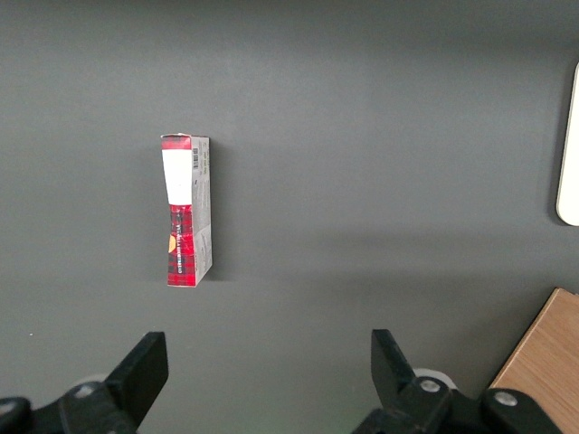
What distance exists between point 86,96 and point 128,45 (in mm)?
97

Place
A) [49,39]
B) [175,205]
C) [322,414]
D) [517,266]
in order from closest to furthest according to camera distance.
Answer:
[175,205] < [49,39] < [517,266] < [322,414]

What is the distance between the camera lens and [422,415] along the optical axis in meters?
0.08

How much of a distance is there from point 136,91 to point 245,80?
16.2 centimetres

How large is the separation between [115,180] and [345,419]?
57.7cm

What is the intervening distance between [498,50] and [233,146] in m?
0.41

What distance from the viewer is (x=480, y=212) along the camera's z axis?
55.5cm

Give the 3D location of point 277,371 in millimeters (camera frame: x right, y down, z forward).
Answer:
(-26, 262, 614)

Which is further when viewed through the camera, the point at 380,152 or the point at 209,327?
the point at 209,327

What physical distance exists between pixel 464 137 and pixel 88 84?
567 mm

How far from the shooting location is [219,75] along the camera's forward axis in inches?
20.09

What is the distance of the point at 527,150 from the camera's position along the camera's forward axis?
53.6cm

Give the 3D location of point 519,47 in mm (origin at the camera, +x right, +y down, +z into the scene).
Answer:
(330, -253, 505)

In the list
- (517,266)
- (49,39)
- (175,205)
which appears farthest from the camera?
(517,266)

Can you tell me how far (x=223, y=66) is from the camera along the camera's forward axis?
1.667 feet

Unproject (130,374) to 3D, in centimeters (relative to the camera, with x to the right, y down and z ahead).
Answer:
(-5.1, 4.8, 10.9)

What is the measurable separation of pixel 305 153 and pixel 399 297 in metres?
0.29

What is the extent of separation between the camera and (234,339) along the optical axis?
60.0 centimetres

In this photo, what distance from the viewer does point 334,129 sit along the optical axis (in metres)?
0.53

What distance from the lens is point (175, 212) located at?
0.46 meters

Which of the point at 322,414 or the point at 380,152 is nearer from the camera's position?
the point at 380,152

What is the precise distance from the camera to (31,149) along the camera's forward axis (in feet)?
1.74

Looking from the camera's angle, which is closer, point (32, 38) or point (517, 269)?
point (32, 38)
